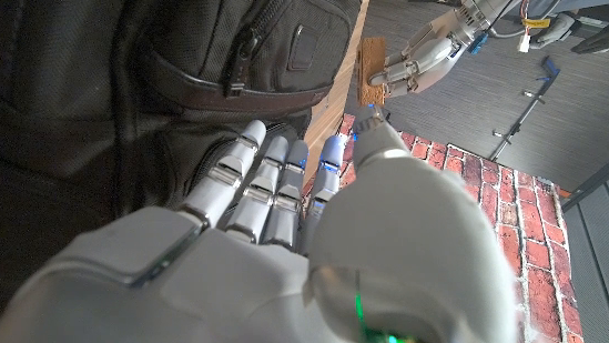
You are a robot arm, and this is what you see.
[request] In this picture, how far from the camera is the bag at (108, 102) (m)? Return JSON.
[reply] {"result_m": 0.146}
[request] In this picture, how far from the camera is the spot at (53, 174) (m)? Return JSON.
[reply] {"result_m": 0.128}
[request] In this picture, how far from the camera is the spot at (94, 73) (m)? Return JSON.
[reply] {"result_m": 0.134}
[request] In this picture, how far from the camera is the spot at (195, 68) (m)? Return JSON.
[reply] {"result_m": 0.150}
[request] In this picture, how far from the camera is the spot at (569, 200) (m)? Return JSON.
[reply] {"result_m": 1.888}
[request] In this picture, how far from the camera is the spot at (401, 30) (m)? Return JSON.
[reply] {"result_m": 1.721}
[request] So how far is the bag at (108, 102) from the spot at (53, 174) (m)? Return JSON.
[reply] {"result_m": 0.046}
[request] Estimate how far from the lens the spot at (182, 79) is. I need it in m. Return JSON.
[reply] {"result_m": 0.149}
